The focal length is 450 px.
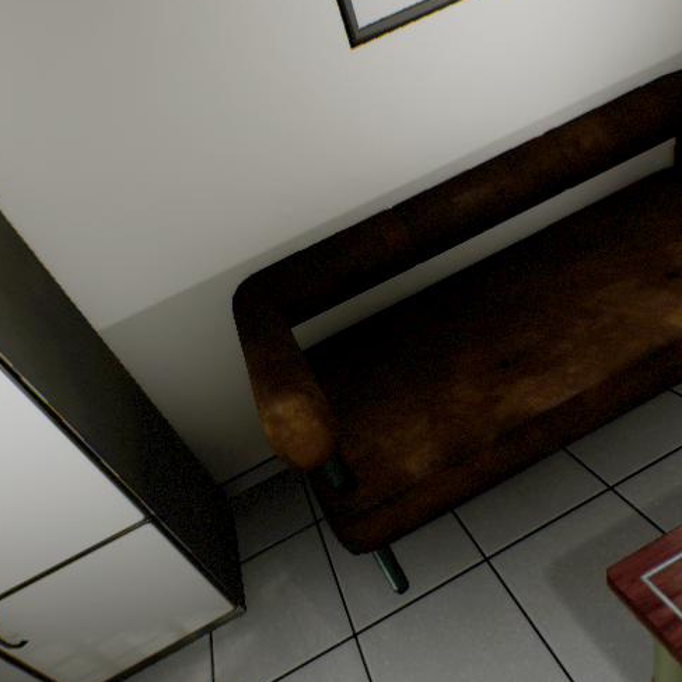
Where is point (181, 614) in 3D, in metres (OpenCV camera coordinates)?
(-0.53, 0.92, 1.47)

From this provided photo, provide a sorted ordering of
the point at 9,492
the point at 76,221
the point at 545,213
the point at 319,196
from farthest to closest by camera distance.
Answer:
the point at 545,213, the point at 319,196, the point at 76,221, the point at 9,492

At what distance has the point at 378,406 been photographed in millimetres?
1454

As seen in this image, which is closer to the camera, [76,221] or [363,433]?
[363,433]

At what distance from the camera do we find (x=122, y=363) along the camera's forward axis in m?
1.76

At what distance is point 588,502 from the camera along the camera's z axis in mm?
1503

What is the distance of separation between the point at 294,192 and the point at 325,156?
17 centimetres

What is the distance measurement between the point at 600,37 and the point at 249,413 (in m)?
2.10

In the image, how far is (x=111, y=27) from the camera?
136 centimetres

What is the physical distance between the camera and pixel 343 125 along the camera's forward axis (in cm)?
165

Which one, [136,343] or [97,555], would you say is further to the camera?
[136,343]

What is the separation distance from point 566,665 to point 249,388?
4.76 ft

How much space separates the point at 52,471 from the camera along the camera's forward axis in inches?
44.8

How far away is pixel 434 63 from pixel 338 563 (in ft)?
6.15

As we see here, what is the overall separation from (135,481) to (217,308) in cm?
73

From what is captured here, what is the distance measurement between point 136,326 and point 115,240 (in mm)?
325

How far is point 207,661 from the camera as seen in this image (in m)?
1.53

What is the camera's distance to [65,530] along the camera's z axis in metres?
1.22

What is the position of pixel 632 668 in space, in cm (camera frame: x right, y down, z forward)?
(75, 85, 110)

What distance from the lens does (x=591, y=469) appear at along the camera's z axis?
1598 millimetres

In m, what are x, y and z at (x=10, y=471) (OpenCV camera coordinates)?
(-0.81, 0.32, 1.11)

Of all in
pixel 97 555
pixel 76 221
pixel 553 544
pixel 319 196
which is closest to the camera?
pixel 97 555

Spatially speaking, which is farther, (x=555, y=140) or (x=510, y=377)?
(x=555, y=140)
